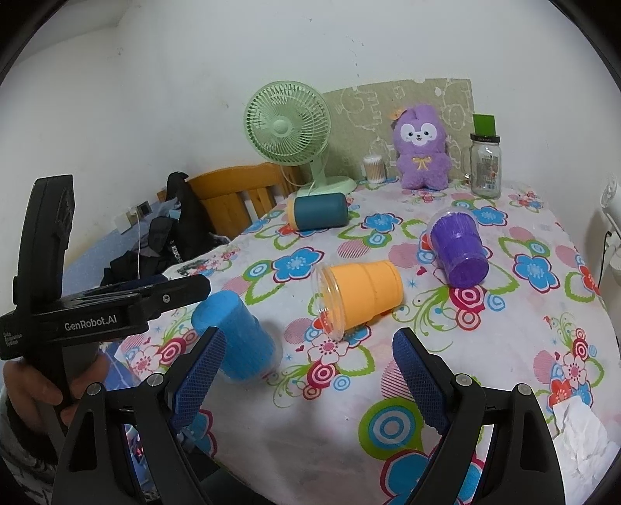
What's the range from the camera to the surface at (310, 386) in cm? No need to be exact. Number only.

20

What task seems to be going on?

Picking up or arranging cups

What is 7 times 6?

It's 42

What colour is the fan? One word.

Green

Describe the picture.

A hand-held gripper reaches over a table with a floral cloth, where several colourful cups lie on their sides in front of a fan, a purple plush toy and a glass jar.

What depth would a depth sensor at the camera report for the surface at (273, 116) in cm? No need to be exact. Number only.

46

